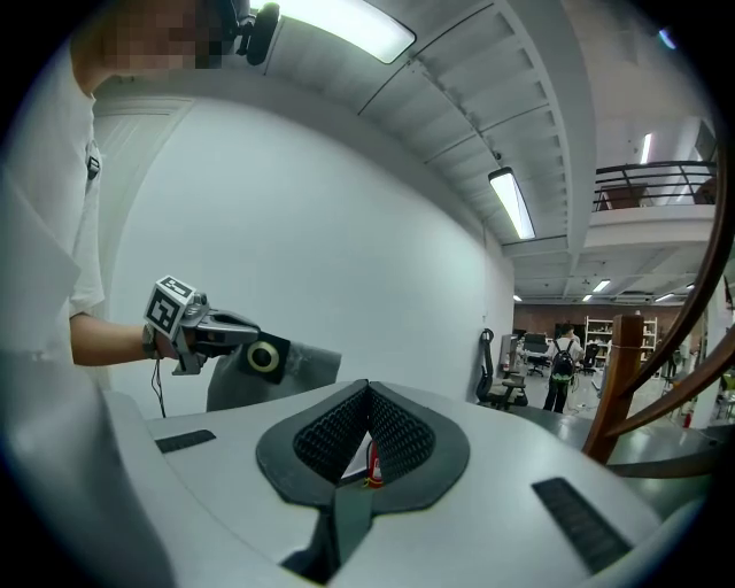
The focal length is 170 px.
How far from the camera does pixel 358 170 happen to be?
911 millimetres

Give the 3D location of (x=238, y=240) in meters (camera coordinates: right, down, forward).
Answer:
(-0.536, -0.222, 0.589)

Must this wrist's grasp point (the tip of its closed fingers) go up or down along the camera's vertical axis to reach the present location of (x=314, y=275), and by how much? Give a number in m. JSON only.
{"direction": "up", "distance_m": 0.146}

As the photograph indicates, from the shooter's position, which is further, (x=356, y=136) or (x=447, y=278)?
(x=447, y=278)

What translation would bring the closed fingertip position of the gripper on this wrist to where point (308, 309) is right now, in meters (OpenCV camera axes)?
(-0.275, 0.014, 0.658)

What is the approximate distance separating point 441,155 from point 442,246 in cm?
80.2

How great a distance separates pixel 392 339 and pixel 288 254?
75.1 centimetres

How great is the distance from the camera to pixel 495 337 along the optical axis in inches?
86.96

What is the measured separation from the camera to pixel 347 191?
87.2cm

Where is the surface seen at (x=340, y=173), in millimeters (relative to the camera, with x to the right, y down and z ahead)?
(-164, -676, 845)

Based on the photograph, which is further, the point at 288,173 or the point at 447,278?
the point at 447,278

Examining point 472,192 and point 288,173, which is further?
point 472,192

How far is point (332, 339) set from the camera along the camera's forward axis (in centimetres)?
83.0

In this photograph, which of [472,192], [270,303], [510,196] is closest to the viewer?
[270,303]

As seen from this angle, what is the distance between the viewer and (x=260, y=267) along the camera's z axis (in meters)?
0.644

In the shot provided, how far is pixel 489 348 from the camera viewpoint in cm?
169.7

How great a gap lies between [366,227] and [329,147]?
529 mm

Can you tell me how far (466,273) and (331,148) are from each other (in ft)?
5.201

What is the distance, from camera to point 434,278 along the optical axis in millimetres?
1299

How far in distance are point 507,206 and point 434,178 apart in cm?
68.7

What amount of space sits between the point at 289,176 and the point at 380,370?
1164 millimetres

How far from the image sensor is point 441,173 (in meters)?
1.388

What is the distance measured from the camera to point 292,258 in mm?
721

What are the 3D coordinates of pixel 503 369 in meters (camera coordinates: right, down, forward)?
(1.688, 0.939, 1.768)

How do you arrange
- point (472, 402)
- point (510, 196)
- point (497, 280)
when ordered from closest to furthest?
1. point (510, 196)
2. point (472, 402)
3. point (497, 280)

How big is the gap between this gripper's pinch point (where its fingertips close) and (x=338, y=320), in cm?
76.2

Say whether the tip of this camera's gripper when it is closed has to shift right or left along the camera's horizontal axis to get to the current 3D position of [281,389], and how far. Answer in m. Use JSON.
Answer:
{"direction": "left", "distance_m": 0.146}
